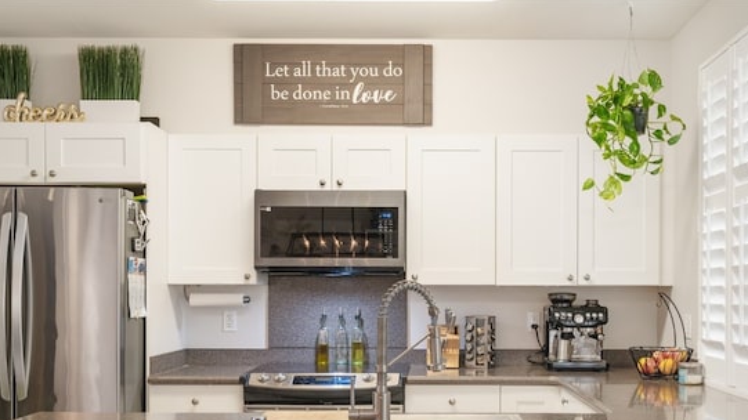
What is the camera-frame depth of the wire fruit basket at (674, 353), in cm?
334.8
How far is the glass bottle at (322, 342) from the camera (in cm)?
394.9
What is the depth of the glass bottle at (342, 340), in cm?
403.5
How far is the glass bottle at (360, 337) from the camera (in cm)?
402.3
